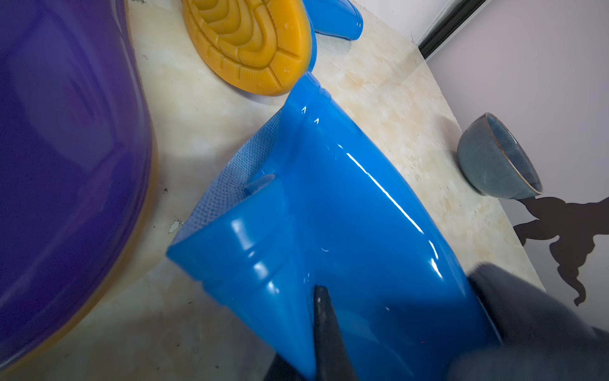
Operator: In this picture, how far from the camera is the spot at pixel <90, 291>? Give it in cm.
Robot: 7.2 cm
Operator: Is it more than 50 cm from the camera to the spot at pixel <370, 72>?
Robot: No
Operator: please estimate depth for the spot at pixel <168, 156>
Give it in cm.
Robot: 13.2 cm
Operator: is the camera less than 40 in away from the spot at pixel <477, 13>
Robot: Yes
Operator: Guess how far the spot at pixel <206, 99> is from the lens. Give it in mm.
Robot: 164 mm
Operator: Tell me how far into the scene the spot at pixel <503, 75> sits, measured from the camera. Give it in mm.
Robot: 490 mm
